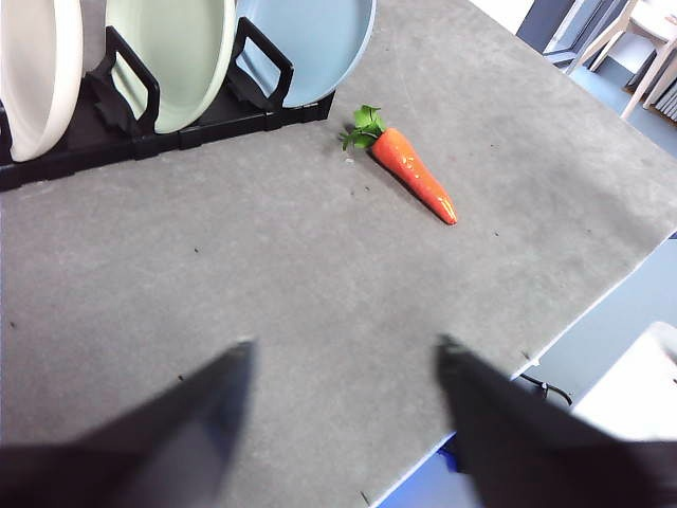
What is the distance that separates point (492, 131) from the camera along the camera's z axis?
2.364 feet

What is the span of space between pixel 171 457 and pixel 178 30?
486mm

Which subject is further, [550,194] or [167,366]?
[550,194]

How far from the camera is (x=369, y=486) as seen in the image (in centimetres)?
35.1

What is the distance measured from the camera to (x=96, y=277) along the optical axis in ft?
1.272

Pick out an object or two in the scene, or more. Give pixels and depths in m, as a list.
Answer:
- rack (94, 137): 0.464 m

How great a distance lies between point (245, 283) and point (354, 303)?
0.101m

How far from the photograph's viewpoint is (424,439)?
386 mm

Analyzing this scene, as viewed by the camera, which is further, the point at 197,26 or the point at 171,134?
the point at 171,134

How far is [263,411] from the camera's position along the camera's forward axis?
0.362 metres

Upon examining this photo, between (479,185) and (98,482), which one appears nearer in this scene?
(98,482)

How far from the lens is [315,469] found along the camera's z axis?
347 mm

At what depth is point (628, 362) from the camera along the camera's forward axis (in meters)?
0.507

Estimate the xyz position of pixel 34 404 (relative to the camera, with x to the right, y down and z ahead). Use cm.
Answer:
(-20.7, 10.0, 31.9)

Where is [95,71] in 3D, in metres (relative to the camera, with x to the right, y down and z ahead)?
(-0.261, -0.191, 0.502)

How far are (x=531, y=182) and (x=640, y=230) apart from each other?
169 millimetres

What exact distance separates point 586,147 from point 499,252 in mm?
349

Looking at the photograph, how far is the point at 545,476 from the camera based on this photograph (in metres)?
0.076
